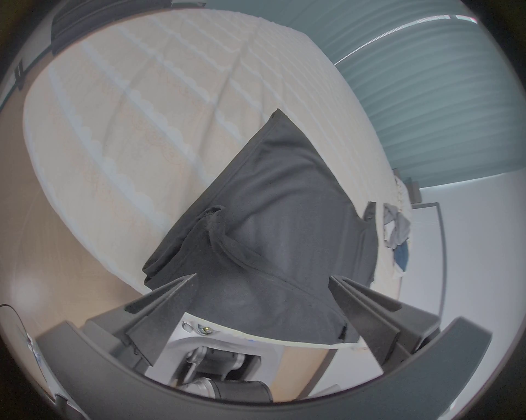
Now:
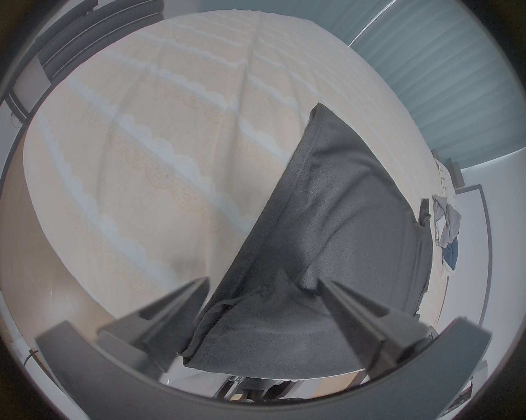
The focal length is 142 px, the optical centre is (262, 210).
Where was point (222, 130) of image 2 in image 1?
[203, 116]
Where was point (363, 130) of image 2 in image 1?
[316, 135]
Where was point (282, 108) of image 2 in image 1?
[250, 108]
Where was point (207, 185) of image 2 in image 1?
[186, 149]
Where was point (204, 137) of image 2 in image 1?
[190, 118]
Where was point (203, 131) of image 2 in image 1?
[189, 114]
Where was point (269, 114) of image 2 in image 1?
[238, 111]
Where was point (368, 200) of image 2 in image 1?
[307, 185]
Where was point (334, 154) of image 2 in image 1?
[281, 146]
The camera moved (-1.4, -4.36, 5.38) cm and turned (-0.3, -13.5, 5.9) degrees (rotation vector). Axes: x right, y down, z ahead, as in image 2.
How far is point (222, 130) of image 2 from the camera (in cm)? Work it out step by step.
In image 1: (203, 116)
Lens distortion: too large to triangulate
Depth ≈ 11.7 cm
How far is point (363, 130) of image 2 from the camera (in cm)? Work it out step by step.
In image 1: (316, 135)
Lens distortion: too large to triangulate
Depth ≈ 20.5 cm
